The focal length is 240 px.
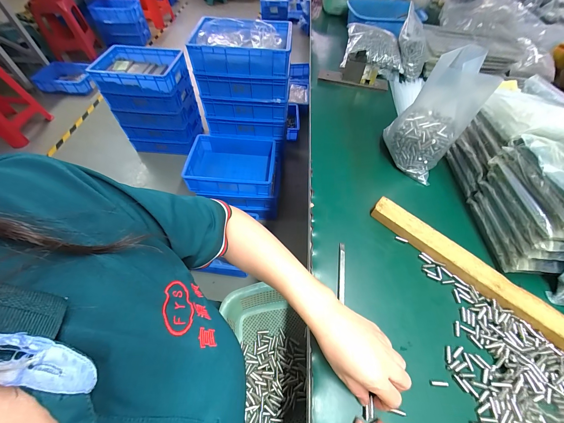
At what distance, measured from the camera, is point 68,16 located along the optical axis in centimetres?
189.1

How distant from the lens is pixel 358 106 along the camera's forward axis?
0.706 m

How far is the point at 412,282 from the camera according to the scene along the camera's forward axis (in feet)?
1.276

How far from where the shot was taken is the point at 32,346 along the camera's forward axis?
115 mm

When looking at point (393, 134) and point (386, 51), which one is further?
point (386, 51)

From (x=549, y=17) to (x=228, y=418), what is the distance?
1.657m

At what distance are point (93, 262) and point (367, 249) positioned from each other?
37.6 cm

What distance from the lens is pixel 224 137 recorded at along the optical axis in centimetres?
123.3

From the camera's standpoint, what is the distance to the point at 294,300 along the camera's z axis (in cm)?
28.9

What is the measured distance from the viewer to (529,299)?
14.06 inches

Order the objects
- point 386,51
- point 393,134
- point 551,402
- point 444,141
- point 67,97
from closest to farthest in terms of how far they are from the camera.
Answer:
point 551,402 → point 444,141 → point 393,134 → point 386,51 → point 67,97

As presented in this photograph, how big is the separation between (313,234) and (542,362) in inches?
13.96

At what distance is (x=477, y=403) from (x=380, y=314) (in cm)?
14.3

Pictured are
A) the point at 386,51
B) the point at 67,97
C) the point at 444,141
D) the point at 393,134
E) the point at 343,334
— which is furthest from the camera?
the point at 67,97

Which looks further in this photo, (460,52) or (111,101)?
(111,101)

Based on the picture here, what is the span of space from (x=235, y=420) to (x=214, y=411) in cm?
2.9

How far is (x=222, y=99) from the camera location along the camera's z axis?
1.077 metres

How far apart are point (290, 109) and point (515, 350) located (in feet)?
5.800

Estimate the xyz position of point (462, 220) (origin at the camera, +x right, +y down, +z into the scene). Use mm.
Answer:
(369, 18, 486)

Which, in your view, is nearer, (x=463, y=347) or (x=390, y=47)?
(x=463, y=347)

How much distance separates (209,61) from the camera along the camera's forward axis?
95.8cm

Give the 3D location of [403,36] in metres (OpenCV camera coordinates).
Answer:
(0.345, -0.499, 0.678)

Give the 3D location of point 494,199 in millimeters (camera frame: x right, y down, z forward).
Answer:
(376, -21, 422)
